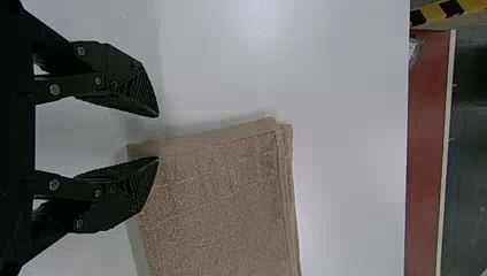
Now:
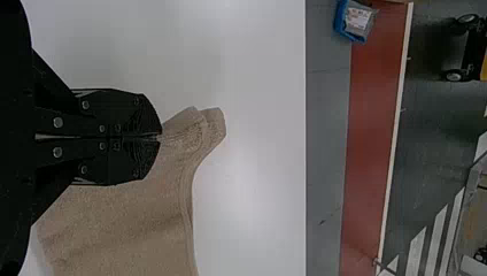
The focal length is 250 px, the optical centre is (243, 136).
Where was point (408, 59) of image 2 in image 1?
[454, 86]
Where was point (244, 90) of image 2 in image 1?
[355, 161]
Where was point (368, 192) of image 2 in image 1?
[418, 228]
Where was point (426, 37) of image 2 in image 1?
[472, 61]
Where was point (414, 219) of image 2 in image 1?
[472, 259]
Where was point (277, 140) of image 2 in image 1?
[381, 208]
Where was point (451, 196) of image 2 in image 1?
out of view
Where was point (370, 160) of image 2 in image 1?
[419, 193]
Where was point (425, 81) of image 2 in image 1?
[474, 106]
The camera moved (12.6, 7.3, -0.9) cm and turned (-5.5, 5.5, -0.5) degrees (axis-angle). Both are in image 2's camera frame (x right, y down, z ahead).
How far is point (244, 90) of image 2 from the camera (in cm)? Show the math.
Match in image 1: (355, 161)
Lens distortion: small
Without the rotation = (355, 161) rotated by (5.5, -5.5, 0.5) degrees = (327, 137)
Shift in x = 327 - 244 = 83 px
Pixels from centre = 327 - 243 = 84 px
Depth = (focal length * move right - pixels from centre * move ahead) / shift = (250 * 12.6 - 84 * (-0.9)) / 83 = (3150 - (-75.6)) / 83 = 3225.6 / 83 = 38.9 cm
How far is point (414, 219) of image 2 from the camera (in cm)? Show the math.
Match in image 1: (472, 259)
Lens distortion: small
Without the rotation = (472, 259) rotated by (5.5, -5.5, 0.5) degrees = (423, 224)
Shift in x = 423 - 414 = 9 px, too small to triangulate
Depth by eye: about 360.5 cm
